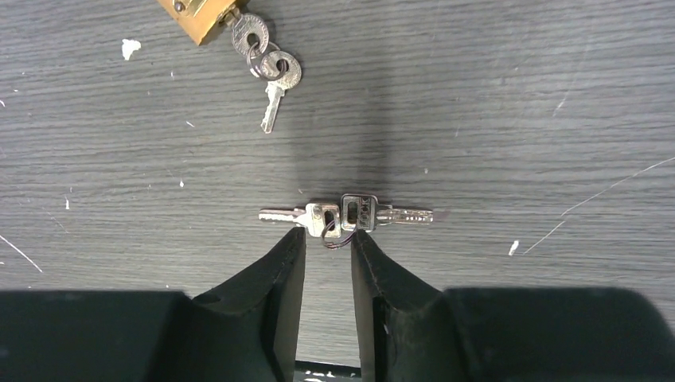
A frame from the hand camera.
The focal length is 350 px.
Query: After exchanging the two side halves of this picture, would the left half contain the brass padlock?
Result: no
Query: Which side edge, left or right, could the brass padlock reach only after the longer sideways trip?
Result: right
